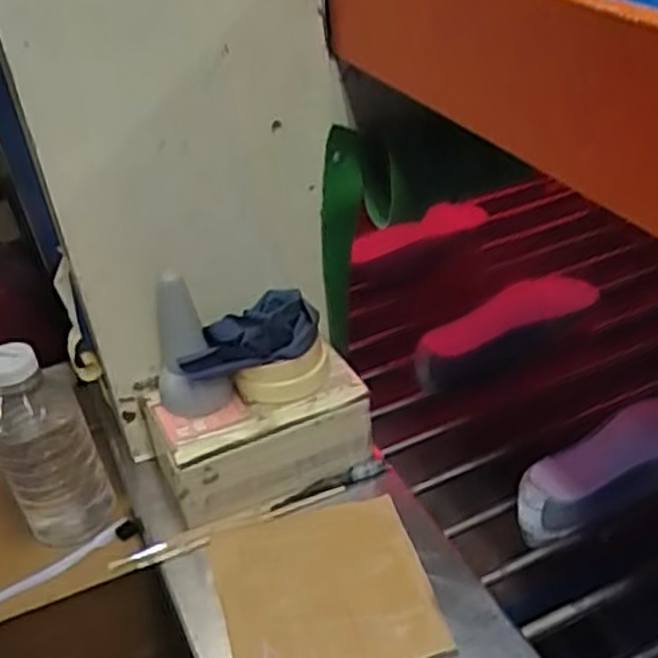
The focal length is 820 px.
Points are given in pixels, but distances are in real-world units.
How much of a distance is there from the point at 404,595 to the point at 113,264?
0.577m

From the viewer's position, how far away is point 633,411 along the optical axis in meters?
0.857

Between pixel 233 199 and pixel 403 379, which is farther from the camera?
pixel 403 379

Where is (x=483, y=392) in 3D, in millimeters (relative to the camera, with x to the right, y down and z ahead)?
(195, 80, 1024)

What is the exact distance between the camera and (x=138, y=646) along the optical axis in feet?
3.019

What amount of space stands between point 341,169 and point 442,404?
358 millimetres

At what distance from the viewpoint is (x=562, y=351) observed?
1077 millimetres

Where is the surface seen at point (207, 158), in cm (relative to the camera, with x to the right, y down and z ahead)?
(-11.7, -16.5, 79.4)

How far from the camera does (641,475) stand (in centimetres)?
77.6

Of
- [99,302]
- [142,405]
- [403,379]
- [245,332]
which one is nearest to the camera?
[245,332]

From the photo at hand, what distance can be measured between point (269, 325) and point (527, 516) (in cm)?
30.4

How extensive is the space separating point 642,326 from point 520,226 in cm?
24.6

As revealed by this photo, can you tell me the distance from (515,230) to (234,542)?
0.751 meters

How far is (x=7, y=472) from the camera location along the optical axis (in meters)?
0.847

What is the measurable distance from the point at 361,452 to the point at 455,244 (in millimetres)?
565

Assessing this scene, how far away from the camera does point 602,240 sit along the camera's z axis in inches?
47.28

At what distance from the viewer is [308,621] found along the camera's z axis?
0.658 metres

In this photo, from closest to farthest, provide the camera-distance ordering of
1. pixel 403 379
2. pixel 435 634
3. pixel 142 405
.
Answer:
1. pixel 435 634
2. pixel 142 405
3. pixel 403 379

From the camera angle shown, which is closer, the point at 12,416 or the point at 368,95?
the point at 368,95

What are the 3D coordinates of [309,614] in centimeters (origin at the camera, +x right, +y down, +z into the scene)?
(-1.6, 23.3, 66.4)

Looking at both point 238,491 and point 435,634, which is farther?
point 238,491

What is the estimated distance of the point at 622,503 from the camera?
2.543 feet

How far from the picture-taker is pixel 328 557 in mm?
712
